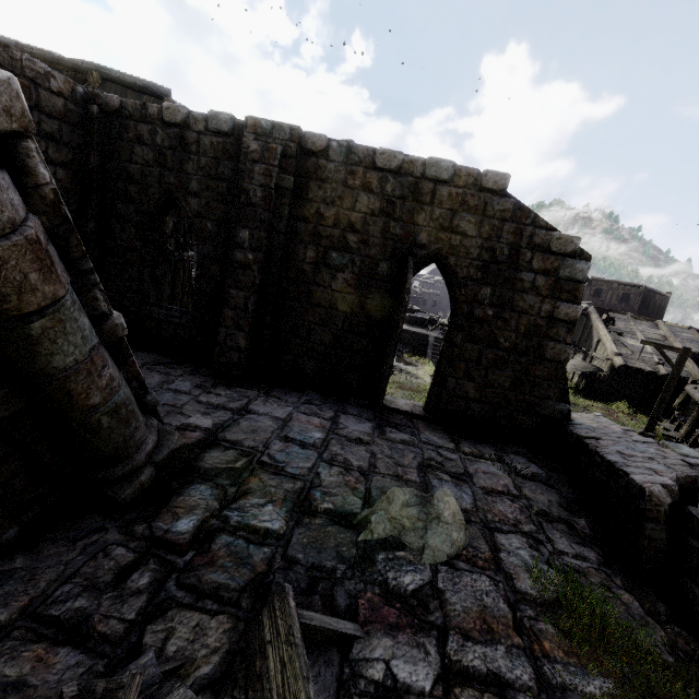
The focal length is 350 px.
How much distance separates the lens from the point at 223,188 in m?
8.49

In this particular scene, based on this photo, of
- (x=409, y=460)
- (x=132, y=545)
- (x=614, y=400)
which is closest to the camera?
(x=132, y=545)

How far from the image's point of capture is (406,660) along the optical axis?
333cm

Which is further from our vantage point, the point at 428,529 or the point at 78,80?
the point at 78,80

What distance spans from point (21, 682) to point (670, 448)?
39.8 ft

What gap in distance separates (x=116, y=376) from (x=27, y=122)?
226cm

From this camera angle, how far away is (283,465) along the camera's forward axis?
228 inches

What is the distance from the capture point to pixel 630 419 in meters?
19.8

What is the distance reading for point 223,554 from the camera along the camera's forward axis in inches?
157

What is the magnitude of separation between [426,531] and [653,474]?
11.7 feet

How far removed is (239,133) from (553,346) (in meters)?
8.89

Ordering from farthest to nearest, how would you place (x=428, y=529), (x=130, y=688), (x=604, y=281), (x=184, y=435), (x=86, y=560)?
1. (x=604, y=281)
2. (x=184, y=435)
3. (x=428, y=529)
4. (x=86, y=560)
5. (x=130, y=688)

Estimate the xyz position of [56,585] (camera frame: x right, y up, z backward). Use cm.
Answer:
(-277, -223, -330)

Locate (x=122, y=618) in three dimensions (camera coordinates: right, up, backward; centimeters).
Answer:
(-205, -243, -316)

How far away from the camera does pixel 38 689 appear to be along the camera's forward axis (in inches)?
102

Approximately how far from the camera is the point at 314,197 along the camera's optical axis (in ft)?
27.0

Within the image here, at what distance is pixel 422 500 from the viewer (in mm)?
5340

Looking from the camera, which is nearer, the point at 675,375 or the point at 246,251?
the point at 246,251

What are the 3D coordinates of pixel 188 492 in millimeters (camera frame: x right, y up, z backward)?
(-2200, -1947, -4773)

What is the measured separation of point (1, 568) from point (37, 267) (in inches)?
117

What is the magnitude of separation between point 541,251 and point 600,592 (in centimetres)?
639

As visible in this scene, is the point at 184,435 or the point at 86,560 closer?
the point at 86,560

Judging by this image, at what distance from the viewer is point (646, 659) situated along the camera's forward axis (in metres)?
3.81
